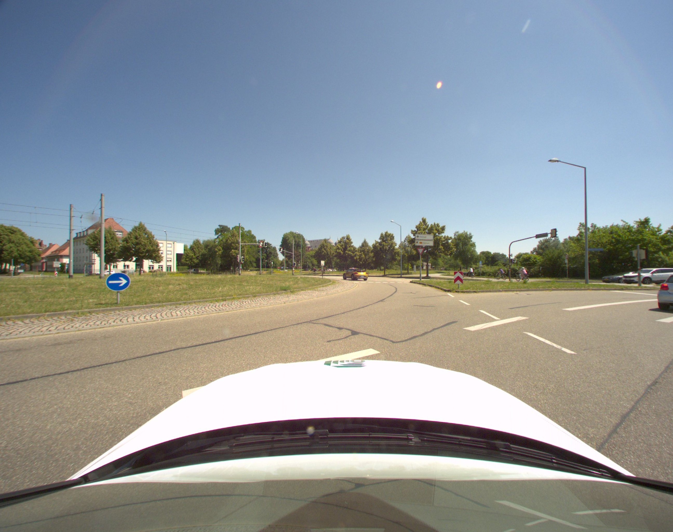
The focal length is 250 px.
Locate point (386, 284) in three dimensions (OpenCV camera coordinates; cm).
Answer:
(385, 171, 2160)

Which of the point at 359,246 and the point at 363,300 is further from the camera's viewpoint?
the point at 359,246

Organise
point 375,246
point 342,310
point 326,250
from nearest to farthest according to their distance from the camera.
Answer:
point 342,310, point 375,246, point 326,250

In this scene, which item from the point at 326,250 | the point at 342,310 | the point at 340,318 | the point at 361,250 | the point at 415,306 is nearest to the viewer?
the point at 340,318

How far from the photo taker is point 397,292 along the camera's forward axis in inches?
576

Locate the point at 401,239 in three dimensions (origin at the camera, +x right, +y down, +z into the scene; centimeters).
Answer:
(1131, -465, 4733)

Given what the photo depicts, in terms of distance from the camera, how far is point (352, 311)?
27.8 ft

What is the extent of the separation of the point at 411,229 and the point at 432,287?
29.0 meters

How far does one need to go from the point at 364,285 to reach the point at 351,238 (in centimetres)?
3883

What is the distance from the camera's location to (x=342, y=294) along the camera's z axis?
44.1ft

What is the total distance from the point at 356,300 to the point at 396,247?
41296 millimetres

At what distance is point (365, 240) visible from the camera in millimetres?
65226

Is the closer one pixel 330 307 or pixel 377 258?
pixel 330 307

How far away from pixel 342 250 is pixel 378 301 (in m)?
46.2

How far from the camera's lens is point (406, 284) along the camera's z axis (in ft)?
71.7

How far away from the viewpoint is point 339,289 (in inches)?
608

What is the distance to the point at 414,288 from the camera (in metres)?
17.5

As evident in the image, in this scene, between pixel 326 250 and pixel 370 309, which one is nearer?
pixel 370 309

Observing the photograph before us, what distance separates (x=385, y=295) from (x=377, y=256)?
3867 cm

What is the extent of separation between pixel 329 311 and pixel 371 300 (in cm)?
301

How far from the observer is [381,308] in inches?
351

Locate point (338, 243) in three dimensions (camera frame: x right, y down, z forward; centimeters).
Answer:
(-53, -472, 5790)

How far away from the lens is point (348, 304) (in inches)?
395
